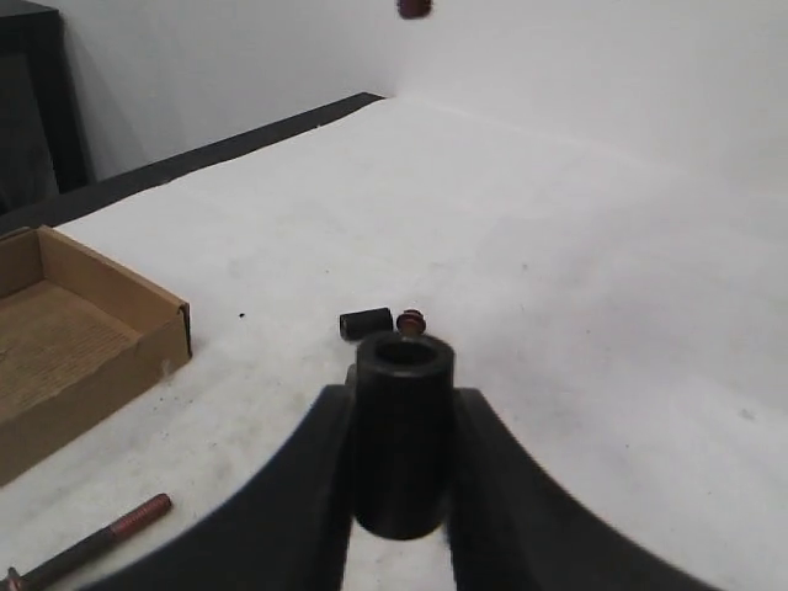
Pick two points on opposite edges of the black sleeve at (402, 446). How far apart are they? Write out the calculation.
Physical size ≈ 3.6 cm
Edge pixels: (400, 331), (404, 539)
Apparent size = √((404 − 400)² + (539 − 331)²) = 208 px
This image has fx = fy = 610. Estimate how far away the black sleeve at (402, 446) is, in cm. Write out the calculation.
Depth = focal length × physical size ÷ apparent size = 610 × 3.6 ÷ 208 = 10.6 cm
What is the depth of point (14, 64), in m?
1.314
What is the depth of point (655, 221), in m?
0.580
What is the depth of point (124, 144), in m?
1.349
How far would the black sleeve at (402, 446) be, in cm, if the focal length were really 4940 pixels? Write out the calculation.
Depth = focal length × physical size ÷ apparent size = 4940 × 3.6 ÷ 208 = 85.5 cm
